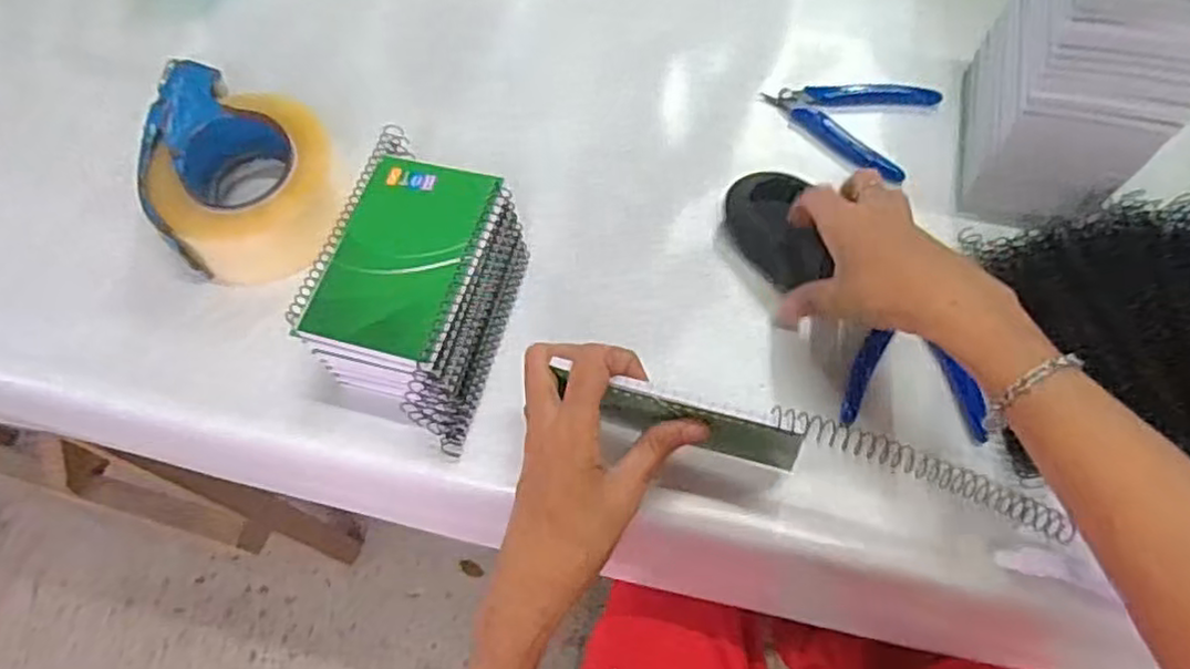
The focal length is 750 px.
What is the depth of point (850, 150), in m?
0.555
